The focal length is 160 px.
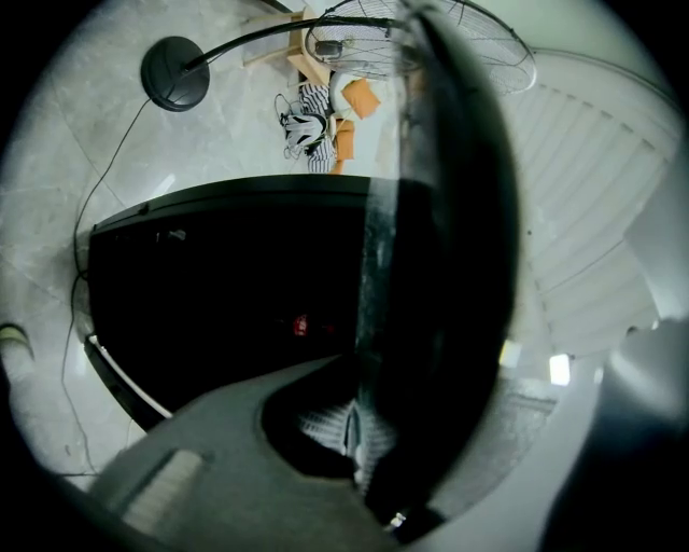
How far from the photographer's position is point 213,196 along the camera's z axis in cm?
14.8

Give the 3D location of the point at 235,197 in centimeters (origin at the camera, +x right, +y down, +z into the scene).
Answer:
(-12.7, -8.6, 14.9)

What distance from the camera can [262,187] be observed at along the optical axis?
148 mm

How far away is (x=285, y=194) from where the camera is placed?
5.86 inches

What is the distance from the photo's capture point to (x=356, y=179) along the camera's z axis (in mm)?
148

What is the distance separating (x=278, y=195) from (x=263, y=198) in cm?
1.7

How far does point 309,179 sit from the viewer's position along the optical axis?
0.485ft

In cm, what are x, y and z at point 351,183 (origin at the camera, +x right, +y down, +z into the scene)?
(0.2, -9.1, 14.8)

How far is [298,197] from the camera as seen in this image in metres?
0.149

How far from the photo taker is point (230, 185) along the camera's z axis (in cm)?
14.7

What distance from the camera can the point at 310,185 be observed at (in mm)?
148

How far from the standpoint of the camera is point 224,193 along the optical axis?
5.80 inches

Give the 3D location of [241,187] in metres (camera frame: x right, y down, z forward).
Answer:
(-0.119, -0.098, 0.147)
